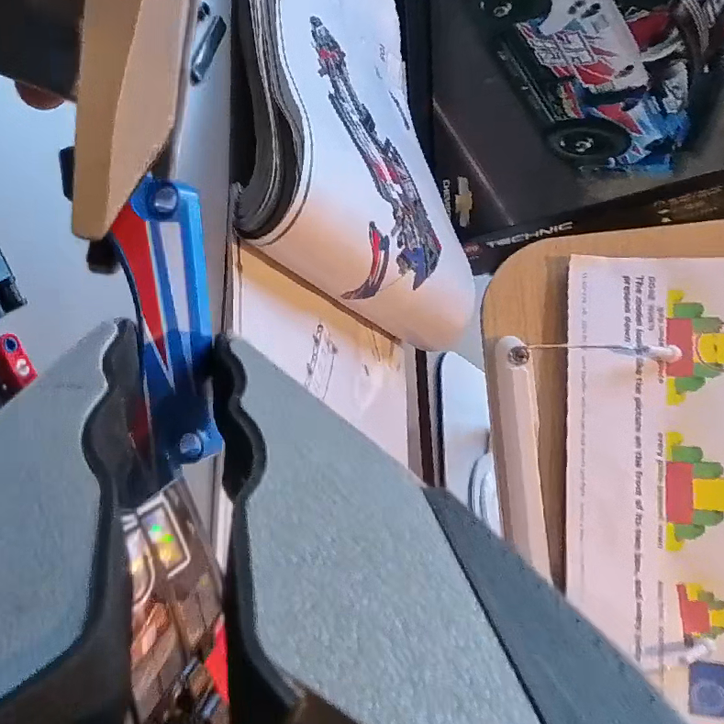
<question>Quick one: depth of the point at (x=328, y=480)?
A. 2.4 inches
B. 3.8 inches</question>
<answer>B</answer>
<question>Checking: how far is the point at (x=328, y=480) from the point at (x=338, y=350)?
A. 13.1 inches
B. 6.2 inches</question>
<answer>A</answer>
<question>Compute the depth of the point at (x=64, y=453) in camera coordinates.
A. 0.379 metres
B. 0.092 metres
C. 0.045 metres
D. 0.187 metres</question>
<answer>B</answer>
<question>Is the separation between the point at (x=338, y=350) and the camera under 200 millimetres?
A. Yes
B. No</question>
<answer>B</answer>
